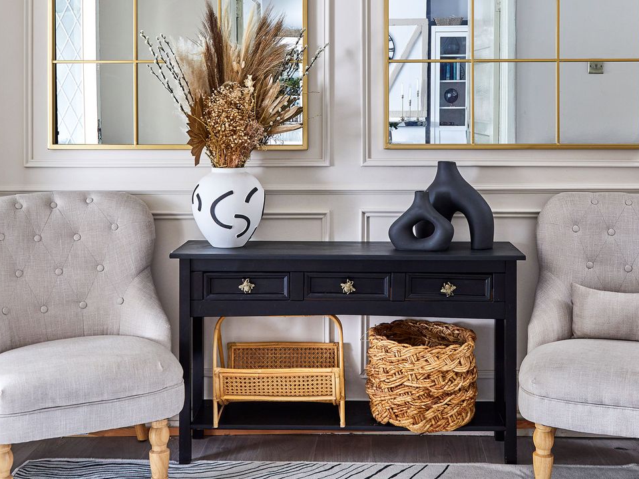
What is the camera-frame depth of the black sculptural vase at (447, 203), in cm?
220.3
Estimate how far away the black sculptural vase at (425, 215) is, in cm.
216.6
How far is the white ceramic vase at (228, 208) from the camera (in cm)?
217.8
